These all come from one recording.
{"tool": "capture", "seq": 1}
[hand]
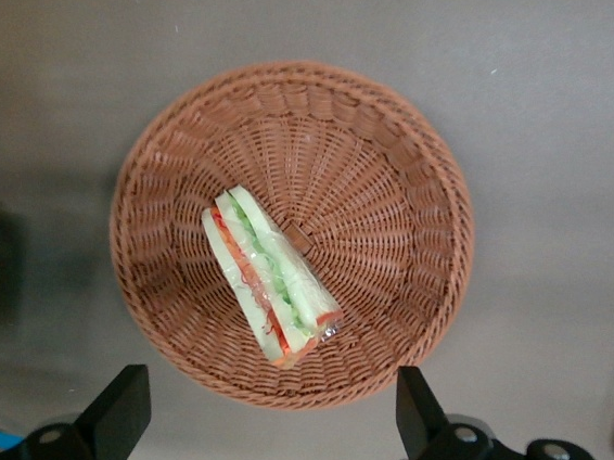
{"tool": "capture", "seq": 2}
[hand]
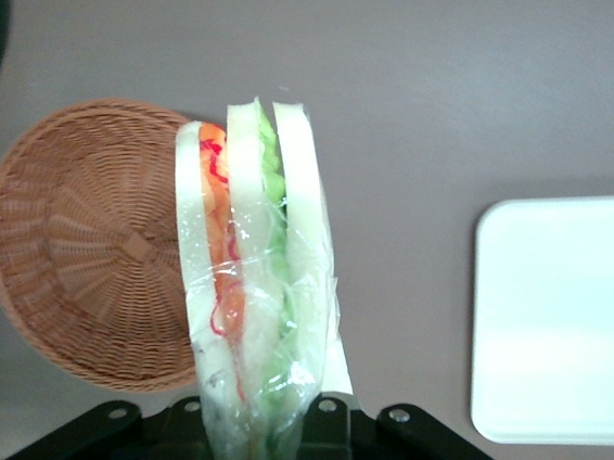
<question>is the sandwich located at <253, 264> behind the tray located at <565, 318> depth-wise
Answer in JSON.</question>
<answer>{"estimate": false}</answer>
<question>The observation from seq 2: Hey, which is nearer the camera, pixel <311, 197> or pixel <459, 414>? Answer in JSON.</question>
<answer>{"estimate": "pixel <311, 197>"}</answer>
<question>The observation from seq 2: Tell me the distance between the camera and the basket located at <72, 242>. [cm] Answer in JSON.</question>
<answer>{"estimate_cm": 45.6}</answer>
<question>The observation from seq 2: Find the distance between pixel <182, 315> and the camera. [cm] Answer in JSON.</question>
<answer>{"estimate_cm": 45.7}</answer>
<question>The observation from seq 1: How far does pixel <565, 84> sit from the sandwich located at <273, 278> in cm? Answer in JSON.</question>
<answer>{"estimate_cm": 29.2}</answer>
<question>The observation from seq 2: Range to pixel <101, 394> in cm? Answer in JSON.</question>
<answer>{"estimate_cm": 50.3}</answer>
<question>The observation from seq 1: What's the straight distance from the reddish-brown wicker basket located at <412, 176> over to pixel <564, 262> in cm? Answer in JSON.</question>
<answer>{"estimate_cm": 17.7}</answer>
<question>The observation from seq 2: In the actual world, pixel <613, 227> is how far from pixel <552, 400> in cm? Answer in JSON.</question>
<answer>{"estimate_cm": 19.5}</answer>
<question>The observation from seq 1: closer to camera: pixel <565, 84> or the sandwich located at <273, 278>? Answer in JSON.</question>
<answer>{"estimate": "sandwich located at <273, 278>"}</answer>
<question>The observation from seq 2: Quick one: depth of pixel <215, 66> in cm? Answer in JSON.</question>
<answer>{"estimate_cm": 42.2}</answer>
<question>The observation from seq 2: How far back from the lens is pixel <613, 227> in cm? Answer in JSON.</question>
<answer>{"estimate_cm": 41.3}</answer>
